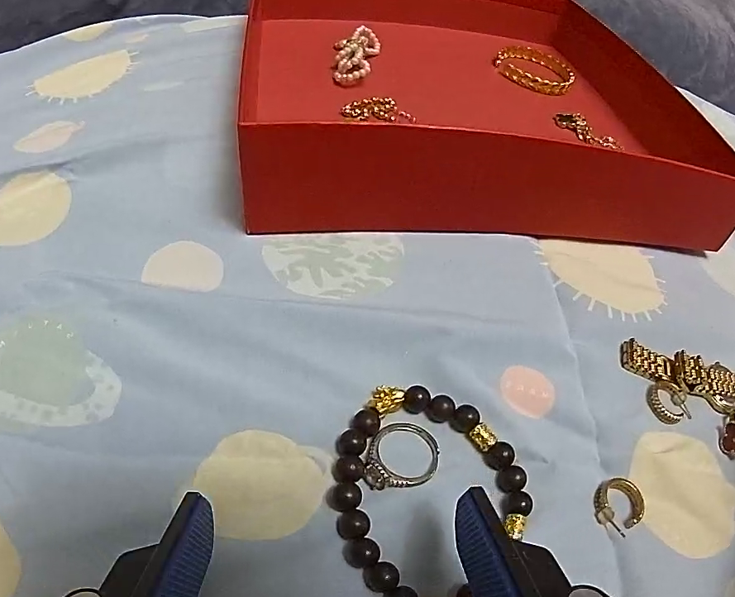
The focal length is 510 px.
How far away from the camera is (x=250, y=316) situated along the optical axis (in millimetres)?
164

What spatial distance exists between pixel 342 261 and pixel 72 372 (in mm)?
101

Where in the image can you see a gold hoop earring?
(619, 503)

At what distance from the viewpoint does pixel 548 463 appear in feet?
0.48

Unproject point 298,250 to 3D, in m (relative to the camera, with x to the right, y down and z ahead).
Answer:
(-0.025, -0.018, 0.186)

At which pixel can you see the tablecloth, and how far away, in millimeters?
[45, 317], 152 millimeters

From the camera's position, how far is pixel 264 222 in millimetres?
185

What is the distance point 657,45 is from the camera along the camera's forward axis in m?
0.75

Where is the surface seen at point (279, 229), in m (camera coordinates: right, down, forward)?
(-0.032, -0.026, 0.188)

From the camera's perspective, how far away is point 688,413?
0.17 metres

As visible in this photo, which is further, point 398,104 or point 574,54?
point 574,54

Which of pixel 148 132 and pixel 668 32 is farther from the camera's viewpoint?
pixel 668 32

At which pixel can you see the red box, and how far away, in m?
(466, 184), 0.184 m

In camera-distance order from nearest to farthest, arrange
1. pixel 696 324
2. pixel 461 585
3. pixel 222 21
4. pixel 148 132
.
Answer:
1. pixel 461 585
2. pixel 696 324
3. pixel 148 132
4. pixel 222 21

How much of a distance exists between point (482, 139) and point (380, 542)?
13.1 cm

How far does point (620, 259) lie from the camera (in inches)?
8.44

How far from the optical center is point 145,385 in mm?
142

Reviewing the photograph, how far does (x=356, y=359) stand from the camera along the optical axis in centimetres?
16.0

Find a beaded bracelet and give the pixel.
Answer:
[429, 494]

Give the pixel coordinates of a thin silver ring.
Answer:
(404, 455)

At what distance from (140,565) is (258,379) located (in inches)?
2.98

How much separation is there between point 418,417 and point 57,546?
0.11 m
